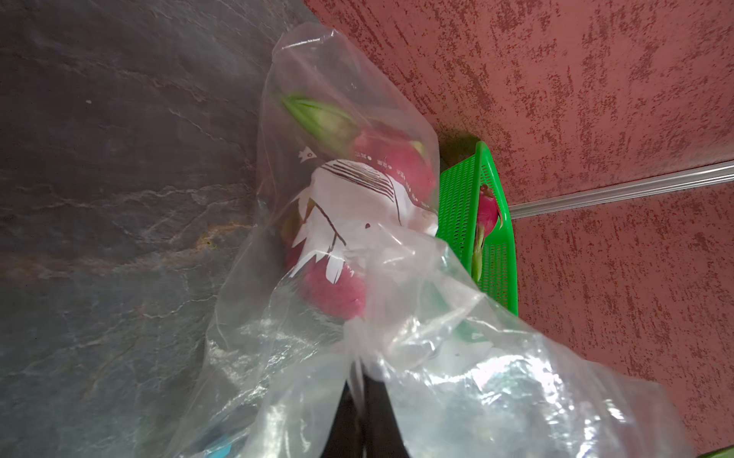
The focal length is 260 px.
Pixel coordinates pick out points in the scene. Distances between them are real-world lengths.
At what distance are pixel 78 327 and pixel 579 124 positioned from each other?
2.223ft

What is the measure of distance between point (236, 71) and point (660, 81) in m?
0.58

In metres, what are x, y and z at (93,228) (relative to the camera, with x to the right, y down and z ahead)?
(-0.143, 0.001, 0.135)

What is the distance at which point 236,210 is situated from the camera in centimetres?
19.7

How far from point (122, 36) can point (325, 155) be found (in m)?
0.14

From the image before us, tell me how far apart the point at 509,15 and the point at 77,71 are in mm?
406

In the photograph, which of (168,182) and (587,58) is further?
(587,58)

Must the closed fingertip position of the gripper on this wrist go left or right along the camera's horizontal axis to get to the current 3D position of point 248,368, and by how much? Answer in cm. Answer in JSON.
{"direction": "left", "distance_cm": 8.3}

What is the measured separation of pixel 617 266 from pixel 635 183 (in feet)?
0.68

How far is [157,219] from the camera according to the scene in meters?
0.16

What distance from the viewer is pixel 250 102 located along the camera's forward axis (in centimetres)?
22.1

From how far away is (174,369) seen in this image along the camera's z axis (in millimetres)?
153

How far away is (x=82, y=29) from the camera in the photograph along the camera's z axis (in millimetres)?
144

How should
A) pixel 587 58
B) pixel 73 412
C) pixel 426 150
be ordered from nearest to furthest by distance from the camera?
pixel 73 412 < pixel 426 150 < pixel 587 58

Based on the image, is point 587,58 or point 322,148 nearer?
point 322,148

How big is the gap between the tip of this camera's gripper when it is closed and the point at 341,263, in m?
0.07

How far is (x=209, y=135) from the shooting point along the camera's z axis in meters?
0.19

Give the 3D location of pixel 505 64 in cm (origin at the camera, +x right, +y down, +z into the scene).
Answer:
(20.3, -22.0, 37.0)

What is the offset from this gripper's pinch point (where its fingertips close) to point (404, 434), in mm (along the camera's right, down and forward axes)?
(17, 34, 16)

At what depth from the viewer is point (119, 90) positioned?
15.3cm

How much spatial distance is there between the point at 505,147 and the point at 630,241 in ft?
1.48

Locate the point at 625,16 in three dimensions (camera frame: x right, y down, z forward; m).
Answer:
(0.309, -0.235, 0.304)

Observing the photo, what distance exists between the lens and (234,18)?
22.2 centimetres

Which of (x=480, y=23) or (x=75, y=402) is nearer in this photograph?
(x=75, y=402)

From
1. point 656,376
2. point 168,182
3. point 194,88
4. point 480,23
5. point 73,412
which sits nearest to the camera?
point 73,412

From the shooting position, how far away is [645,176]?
2.114 feet

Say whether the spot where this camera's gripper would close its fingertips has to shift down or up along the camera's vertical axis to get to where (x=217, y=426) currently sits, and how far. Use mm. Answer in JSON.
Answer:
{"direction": "down", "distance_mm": 69}
